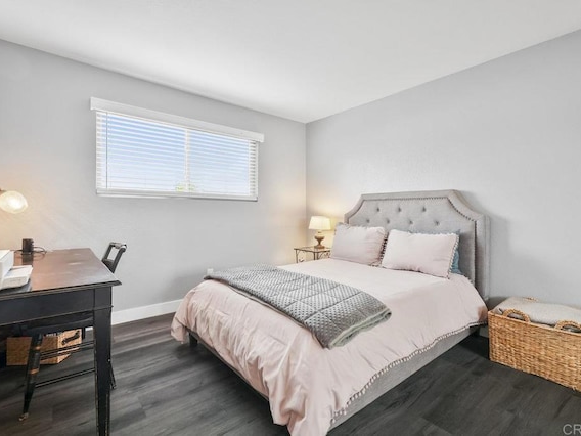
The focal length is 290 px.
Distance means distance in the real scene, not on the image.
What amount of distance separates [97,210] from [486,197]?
3.67m

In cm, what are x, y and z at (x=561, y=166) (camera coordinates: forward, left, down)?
(228, -212, -41)

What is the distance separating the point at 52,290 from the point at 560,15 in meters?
3.41

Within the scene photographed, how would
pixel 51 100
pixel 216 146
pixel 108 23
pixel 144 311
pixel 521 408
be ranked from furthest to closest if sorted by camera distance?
pixel 216 146
pixel 144 311
pixel 51 100
pixel 108 23
pixel 521 408

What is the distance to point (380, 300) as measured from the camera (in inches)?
71.6

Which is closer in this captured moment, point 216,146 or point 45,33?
point 45,33

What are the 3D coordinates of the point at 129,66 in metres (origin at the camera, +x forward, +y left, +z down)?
(2.68, 1.53, -1.44)

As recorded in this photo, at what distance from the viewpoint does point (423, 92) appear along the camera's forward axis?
3.10 meters

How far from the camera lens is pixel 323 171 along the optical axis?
420 cm

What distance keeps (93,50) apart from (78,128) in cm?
69

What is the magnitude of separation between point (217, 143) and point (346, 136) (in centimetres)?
171

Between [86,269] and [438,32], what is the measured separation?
2.85 metres

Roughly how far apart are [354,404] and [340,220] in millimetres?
2722

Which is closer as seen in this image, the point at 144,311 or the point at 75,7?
the point at 75,7

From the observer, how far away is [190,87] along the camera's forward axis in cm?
314

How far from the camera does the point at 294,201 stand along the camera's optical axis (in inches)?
170

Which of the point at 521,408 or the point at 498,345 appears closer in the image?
the point at 521,408

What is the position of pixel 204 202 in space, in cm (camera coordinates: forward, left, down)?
(340, 104, -19)

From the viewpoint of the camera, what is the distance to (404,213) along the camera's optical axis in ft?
10.4

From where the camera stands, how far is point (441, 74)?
2.88 m

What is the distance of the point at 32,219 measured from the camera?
242cm

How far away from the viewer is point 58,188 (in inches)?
99.7

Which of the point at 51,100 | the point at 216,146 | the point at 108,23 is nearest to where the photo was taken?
the point at 108,23
